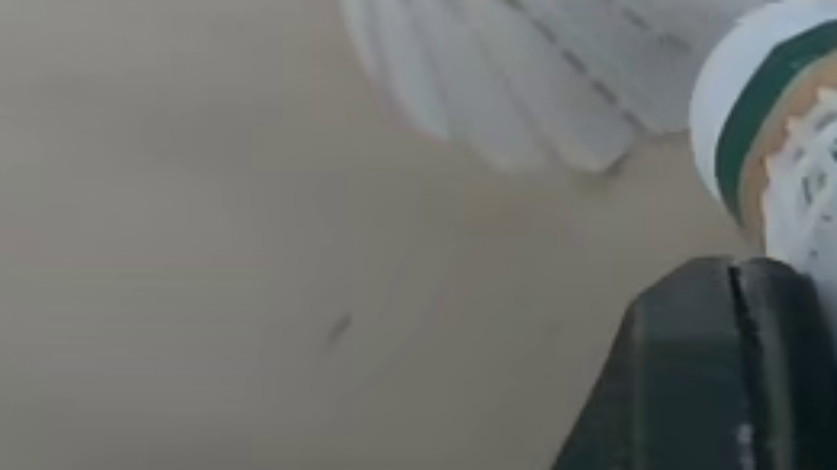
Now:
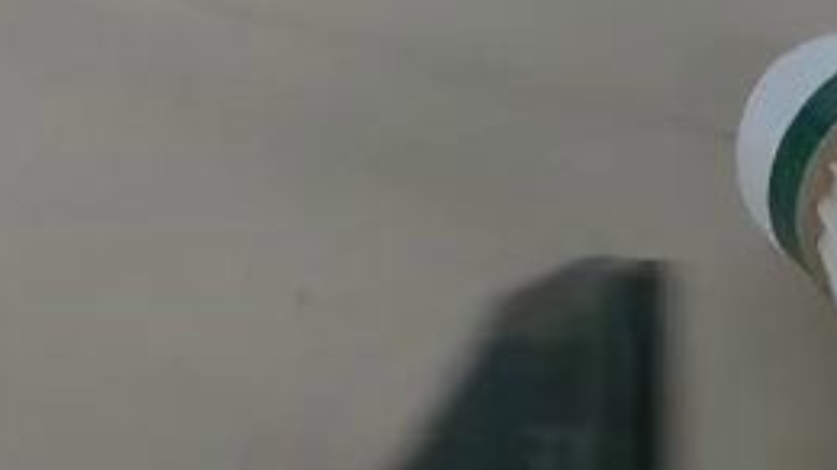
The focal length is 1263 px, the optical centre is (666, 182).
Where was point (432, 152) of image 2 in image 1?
out of view
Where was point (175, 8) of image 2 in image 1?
out of view
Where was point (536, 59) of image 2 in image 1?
out of view
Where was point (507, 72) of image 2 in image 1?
out of view
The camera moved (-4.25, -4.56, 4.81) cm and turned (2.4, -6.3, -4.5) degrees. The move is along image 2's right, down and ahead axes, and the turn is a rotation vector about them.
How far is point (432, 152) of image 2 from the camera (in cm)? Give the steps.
Same point in image 1: out of view, so can't triangulate
Depth by eye ≈ 16.4 cm
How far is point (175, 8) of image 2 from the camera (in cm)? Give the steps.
Same point in image 1: out of view, so can't triangulate
Depth by eye ≈ 19.7 cm
